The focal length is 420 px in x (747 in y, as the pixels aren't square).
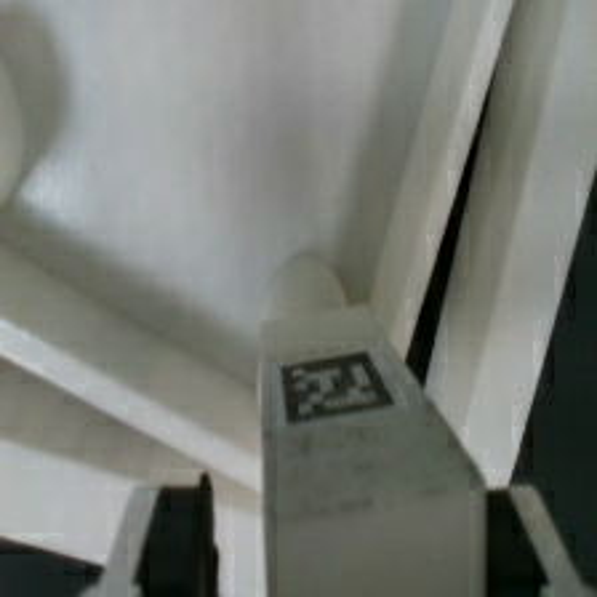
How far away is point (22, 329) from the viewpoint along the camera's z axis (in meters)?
0.123

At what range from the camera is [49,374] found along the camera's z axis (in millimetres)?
125

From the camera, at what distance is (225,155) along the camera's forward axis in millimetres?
143

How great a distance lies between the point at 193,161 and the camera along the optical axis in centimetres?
14.3

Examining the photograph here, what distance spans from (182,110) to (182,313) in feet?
0.133

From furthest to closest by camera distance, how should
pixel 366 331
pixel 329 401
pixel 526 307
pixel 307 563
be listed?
1. pixel 526 307
2. pixel 366 331
3. pixel 329 401
4. pixel 307 563

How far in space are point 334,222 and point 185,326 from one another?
0.058 m

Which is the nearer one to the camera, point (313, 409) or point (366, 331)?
point (313, 409)

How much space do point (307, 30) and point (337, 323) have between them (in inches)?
2.31

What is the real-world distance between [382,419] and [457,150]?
0.065 m

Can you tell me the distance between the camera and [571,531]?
187mm

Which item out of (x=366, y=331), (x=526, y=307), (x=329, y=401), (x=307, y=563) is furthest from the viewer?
(x=526, y=307)

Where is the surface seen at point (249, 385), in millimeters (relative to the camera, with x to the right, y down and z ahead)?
(-20, 20, 160)

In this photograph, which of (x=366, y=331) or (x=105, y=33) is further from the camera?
(x=105, y=33)

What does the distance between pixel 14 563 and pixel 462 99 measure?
0.190 metres

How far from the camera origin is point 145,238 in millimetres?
147

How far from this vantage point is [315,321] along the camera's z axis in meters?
0.115

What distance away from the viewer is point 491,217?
130 mm

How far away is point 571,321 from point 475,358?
5.9 centimetres

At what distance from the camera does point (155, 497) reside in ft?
0.268

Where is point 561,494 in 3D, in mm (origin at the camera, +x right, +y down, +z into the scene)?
(111, 49, 182)

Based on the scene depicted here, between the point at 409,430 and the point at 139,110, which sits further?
the point at 139,110

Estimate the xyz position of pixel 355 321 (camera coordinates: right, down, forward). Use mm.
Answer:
(14, 4, 112)
